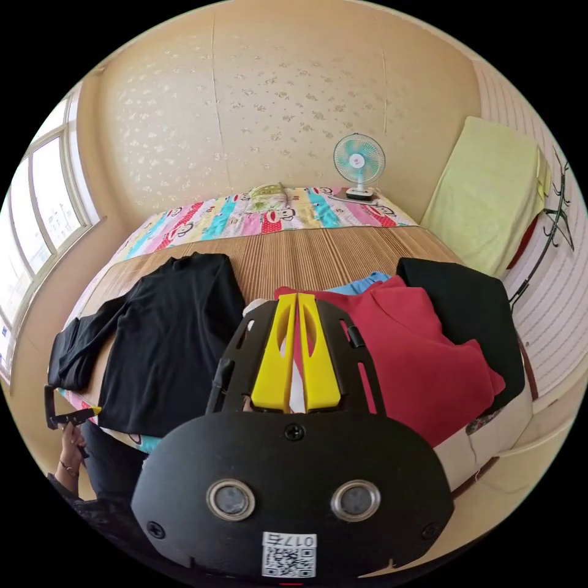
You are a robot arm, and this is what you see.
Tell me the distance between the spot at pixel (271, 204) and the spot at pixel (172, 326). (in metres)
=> My estimate is 1.115 metres.
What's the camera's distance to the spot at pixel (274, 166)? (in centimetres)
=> About 135.4 centimetres from the camera.
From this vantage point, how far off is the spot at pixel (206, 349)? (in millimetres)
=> Roughly 468 millimetres.
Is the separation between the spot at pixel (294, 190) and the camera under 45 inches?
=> no
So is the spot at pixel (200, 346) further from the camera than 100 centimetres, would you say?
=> no
